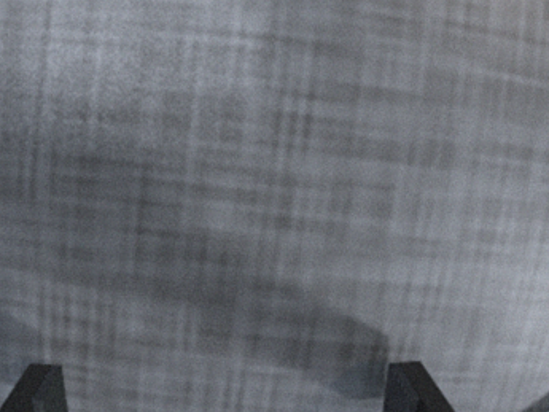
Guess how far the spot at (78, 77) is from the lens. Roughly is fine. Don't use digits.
One hundred four millimetres.
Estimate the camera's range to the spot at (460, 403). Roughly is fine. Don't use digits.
One hundred twenty-four millimetres.
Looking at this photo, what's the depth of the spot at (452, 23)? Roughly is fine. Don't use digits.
One hundred seven millimetres.
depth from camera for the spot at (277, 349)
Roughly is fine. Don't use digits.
One hundred eighteen millimetres.
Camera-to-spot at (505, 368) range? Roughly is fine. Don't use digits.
One hundred twenty-three millimetres.
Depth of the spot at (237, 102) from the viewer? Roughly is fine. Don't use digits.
One hundred eight millimetres.
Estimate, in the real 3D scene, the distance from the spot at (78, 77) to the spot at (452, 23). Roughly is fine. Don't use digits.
Seventy-seven millimetres.
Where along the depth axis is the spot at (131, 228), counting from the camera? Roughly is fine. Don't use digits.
One hundred eleven millimetres.
